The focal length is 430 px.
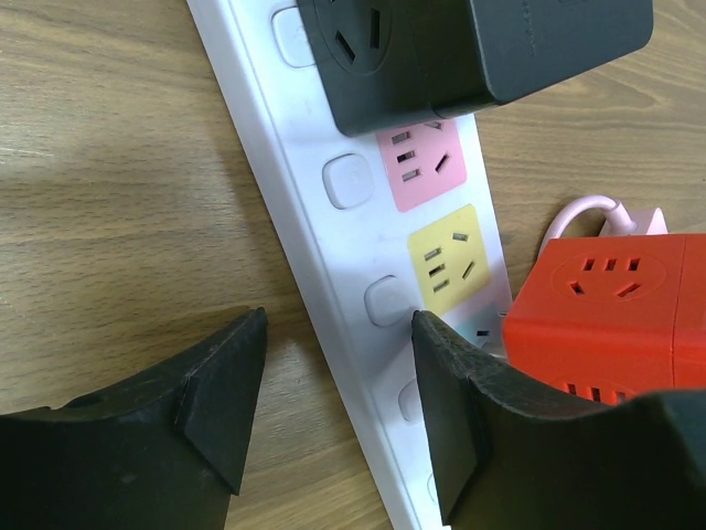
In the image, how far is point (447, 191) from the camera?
15.2cm

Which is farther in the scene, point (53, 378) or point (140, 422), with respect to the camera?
point (53, 378)

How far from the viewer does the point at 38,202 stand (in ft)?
0.38

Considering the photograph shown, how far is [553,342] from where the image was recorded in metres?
0.12

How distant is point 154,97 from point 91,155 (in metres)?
0.03

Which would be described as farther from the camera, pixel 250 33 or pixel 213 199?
pixel 213 199

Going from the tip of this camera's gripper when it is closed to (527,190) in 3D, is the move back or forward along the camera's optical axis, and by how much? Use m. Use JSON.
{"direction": "forward", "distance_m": 0.072}

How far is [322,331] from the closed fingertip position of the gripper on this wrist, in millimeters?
8

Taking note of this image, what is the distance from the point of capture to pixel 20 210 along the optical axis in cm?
11.4

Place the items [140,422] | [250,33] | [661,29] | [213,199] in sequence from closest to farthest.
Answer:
[140,422] → [250,33] → [213,199] → [661,29]

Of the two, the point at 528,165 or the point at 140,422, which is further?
the point at 528,165

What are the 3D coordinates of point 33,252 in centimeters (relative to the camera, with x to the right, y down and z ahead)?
(-8.9, -0.5, 11.7)

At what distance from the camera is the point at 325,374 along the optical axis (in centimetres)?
17.2

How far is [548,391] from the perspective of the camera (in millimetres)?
78

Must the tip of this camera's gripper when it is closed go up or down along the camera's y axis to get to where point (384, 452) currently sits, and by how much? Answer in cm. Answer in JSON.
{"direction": "down", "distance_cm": 4.9}

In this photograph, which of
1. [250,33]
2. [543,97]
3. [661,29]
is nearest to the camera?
[250,33]

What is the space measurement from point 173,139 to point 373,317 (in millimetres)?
84

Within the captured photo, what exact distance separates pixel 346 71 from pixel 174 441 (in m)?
0.09

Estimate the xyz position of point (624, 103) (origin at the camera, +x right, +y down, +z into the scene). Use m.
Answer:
(0.162, -0.101, 0.257)

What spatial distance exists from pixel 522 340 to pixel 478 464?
0.213ft

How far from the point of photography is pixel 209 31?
0.395 feet

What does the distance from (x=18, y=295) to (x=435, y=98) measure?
120mm

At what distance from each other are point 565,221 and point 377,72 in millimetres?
168

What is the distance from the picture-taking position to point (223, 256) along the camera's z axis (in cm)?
14.4

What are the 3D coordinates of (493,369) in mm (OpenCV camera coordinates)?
(29, 21, 91)

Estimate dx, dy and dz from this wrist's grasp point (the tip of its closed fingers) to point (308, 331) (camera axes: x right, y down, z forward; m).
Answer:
(-0.012, 0.007, 0.016)

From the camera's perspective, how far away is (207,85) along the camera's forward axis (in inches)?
5.30
